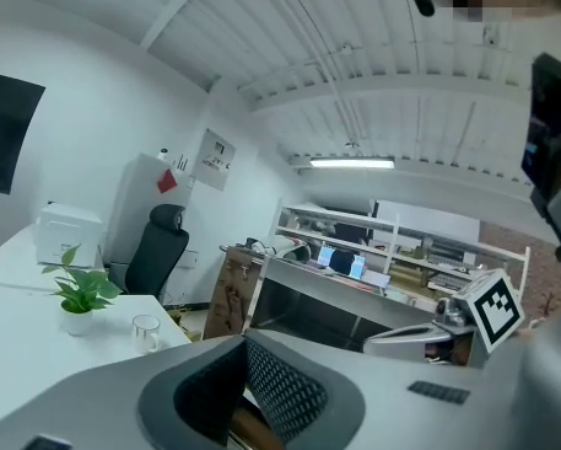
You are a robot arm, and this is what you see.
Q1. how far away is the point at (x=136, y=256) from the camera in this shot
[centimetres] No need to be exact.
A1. 102 centimetres

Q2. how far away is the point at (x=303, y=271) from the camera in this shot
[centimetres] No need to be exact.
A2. 61 centimetres

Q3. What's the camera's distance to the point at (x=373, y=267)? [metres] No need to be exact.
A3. 3.63 metres

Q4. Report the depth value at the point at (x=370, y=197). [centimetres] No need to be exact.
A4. 331 centimetres

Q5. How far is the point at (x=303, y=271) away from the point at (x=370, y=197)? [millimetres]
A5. 3189 millimetres

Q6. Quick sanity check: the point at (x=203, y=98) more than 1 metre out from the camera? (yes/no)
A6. Yes

